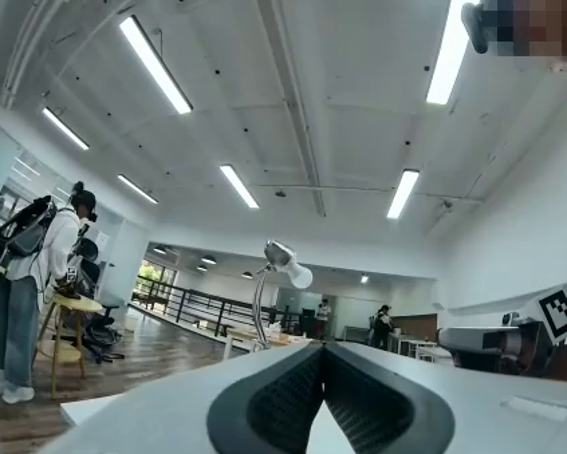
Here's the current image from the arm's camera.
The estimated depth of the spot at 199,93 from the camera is 2.8 meters.
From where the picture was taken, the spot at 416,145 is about 2.3 meters away.
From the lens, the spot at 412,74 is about 1.6 meters away.
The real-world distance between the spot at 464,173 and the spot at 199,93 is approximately 4.2 meters.
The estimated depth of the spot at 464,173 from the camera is 2.3 meters.
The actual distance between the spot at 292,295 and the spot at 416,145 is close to 4.9 meters.
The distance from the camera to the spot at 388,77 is 1.7 meters.
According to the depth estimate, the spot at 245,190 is 3.4 meters from the camera.
